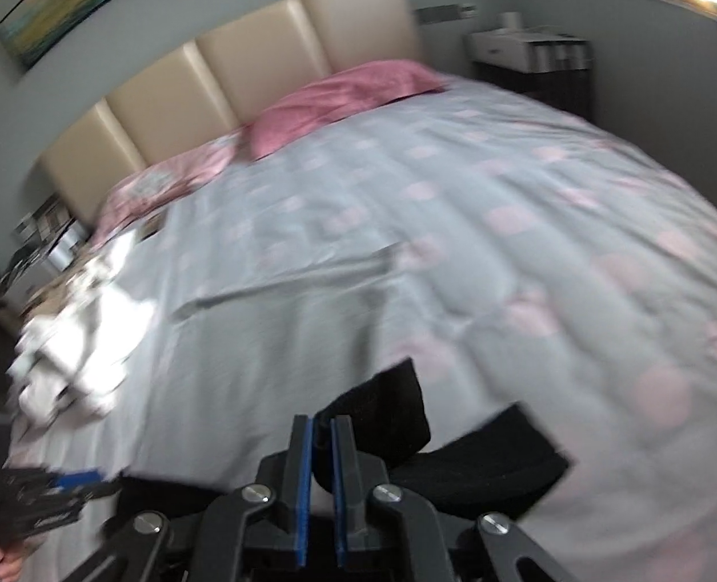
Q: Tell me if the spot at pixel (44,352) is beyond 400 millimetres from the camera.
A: yes
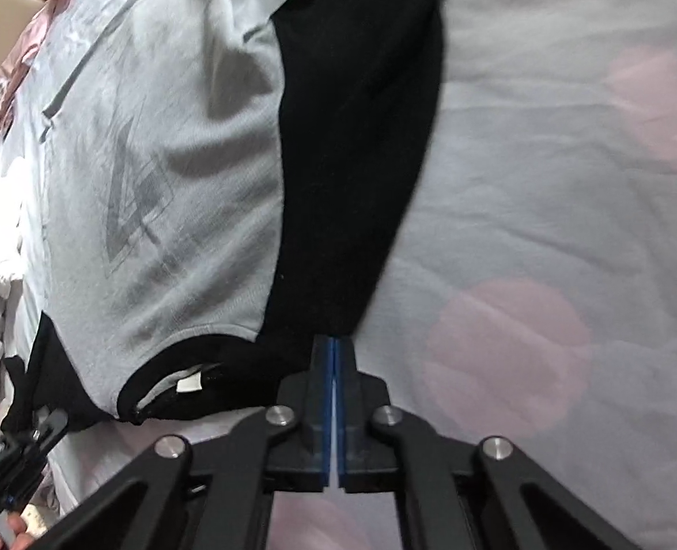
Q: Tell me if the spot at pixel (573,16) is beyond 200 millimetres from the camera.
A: no
